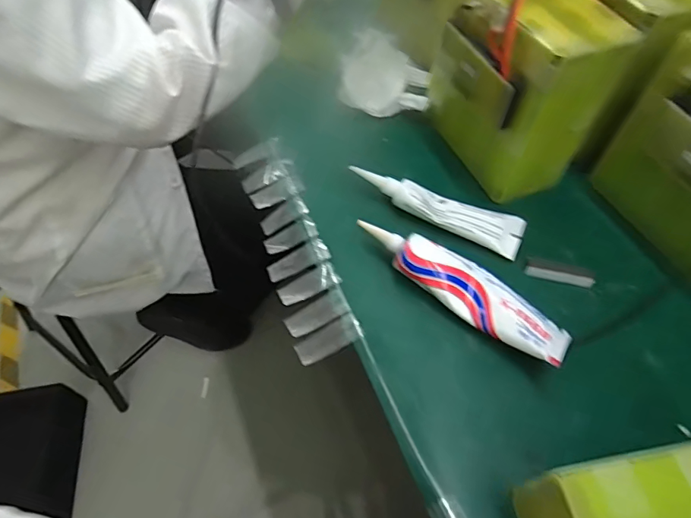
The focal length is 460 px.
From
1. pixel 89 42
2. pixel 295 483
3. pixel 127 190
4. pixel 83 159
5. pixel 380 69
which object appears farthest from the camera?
pixel 295 483

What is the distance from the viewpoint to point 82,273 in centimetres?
68.3

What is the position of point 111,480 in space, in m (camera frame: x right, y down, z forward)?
(-0.533, 0.503, 1.042)

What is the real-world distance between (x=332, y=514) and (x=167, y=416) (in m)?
0.450

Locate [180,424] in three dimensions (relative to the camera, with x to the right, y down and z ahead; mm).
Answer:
(-389, 389, 1079)

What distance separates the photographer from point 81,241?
647mm

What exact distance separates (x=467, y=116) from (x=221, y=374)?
3.014 ft

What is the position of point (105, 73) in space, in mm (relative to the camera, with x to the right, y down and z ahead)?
(-214, -165, 408)

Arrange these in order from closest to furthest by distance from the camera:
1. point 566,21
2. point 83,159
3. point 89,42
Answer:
point 566,21
point 89,42
point 83,159

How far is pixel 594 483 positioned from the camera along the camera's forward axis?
0.718ft

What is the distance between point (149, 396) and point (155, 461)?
0.147 metres

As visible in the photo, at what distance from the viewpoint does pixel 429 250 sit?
13.68 inches

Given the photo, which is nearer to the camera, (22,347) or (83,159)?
(83,159)

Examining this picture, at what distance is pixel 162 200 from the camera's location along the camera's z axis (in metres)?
0.673

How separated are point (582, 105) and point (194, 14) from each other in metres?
0.363

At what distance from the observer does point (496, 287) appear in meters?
0.339

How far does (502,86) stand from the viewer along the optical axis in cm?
33.4

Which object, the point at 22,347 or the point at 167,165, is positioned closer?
the point at 167,165

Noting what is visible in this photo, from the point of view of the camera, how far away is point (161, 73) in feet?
1.402

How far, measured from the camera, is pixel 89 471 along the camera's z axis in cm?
104.2

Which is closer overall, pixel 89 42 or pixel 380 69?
pixel 89 42

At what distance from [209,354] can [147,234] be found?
52.7 cm

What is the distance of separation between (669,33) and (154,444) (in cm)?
116.5
